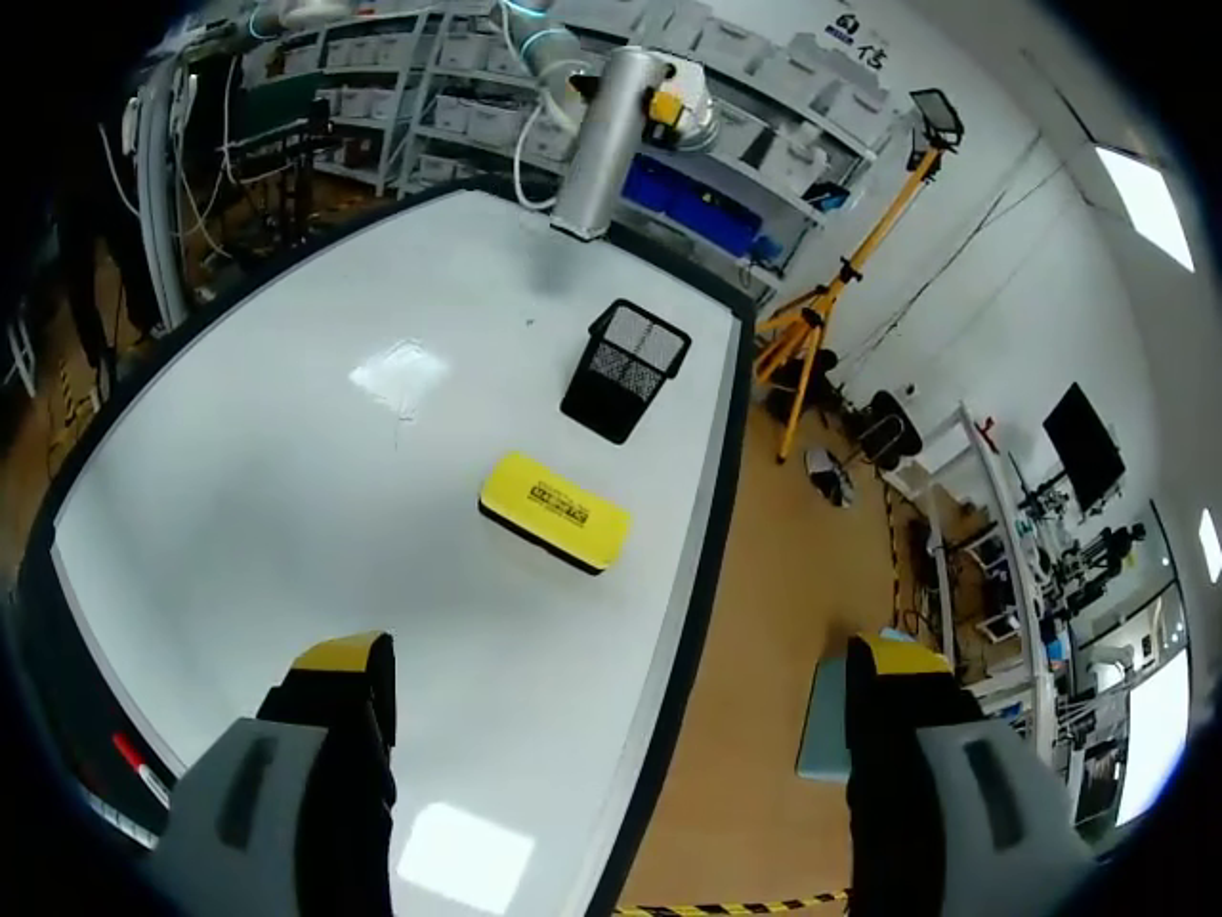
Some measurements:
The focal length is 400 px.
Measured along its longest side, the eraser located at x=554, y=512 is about 4.3 in.
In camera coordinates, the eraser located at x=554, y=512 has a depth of 11.2 in.
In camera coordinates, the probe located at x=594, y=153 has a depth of 10.1 in.
